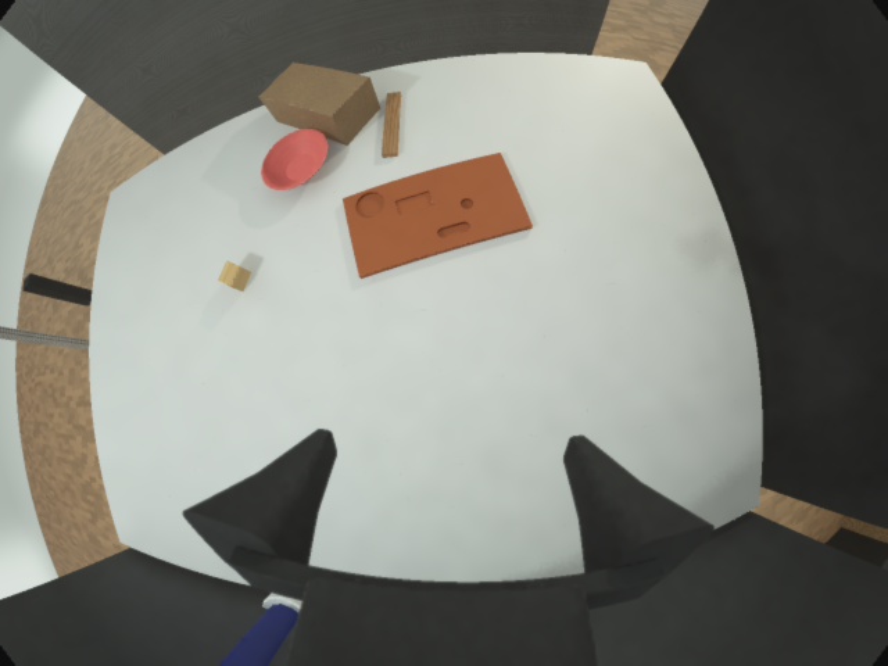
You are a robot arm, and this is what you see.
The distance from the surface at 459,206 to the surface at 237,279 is 30 centimetres.
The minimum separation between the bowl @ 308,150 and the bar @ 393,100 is 7 centimetres.
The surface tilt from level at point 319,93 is 0 degrees.
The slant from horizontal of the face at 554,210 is 0 degrees.
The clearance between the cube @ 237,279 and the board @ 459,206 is 15 centimetres.
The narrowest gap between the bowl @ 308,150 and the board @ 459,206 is 5 centimetres.
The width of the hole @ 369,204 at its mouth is 4 centimetres.
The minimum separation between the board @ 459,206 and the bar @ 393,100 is 4 centimetres.
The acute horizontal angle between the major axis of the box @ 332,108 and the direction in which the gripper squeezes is 30 degrees.
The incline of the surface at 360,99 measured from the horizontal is 89 degrees.
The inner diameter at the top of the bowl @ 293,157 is 10 centimetres.
